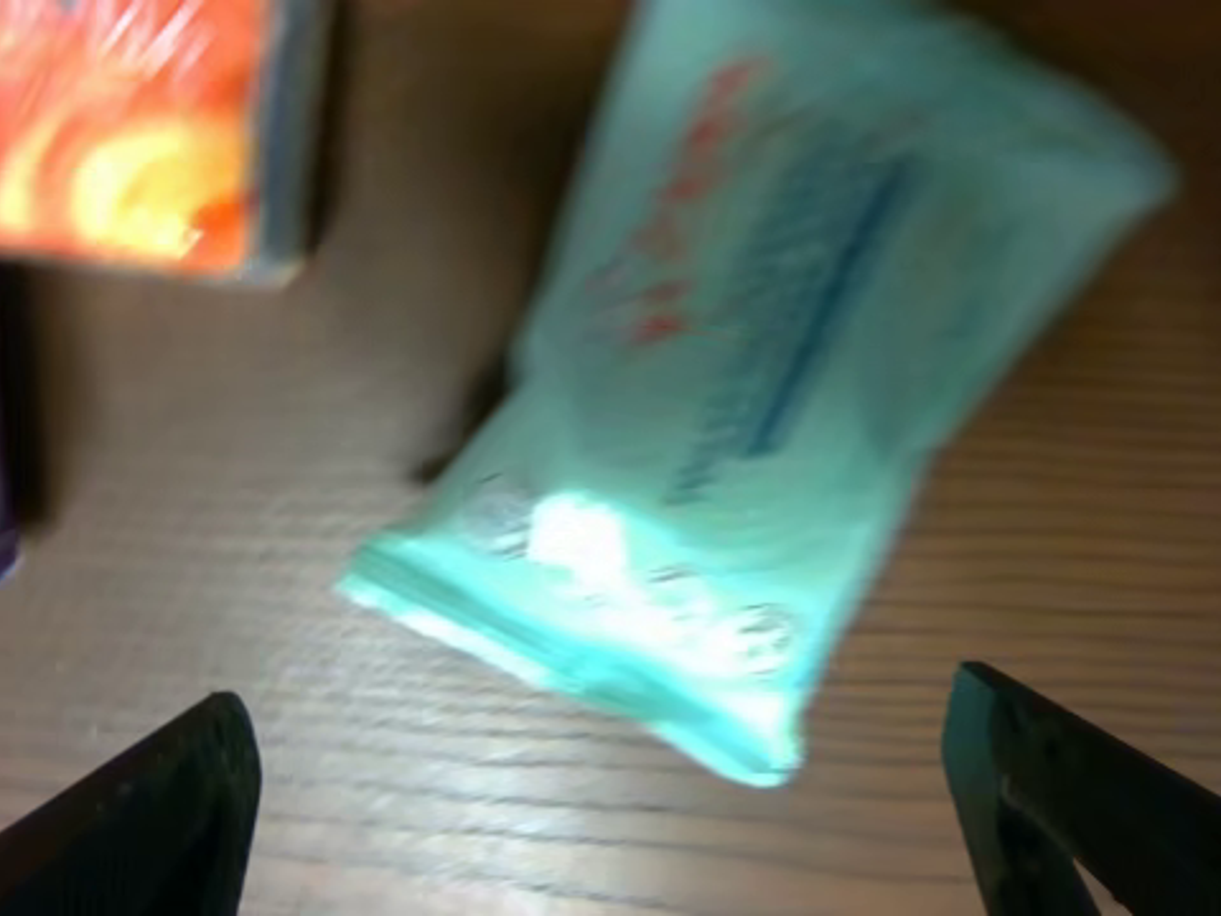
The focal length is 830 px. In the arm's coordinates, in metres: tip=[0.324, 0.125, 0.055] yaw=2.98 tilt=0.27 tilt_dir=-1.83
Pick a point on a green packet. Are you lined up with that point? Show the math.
Green packet: at (858, 189)
Going straight down, the gripper lands at: (569, 587)
Offset right in the picture: about 0.039 m
Offset up in the picture: about 0.068 m
Picture right, in the arm's axes = (cos(yaw), sin(yaw)) = (cos(2.98), sin(2.98)) = (-0.987, 0.161)
Picture up, in the arm's axes = (-sin(yaw), cos(yaw)) = (-0.161, -0.987)
Move = offset right * picture right + offset up * picture up = 0.039 * (-0.987, 0.161) + 0.068 * (-0.161, -0.987) = (-0.049, -0.061) m
New position = tip + move = (0.324, 0.125) + (-0.049, -0.061) = (0.275, 0.064) m
Length of the move = sqrt((-0.049)^2 + (-0.061)^2) = 0.078 m
Lined up (within 0.02 m)? 0.078 >= 0.02, so no
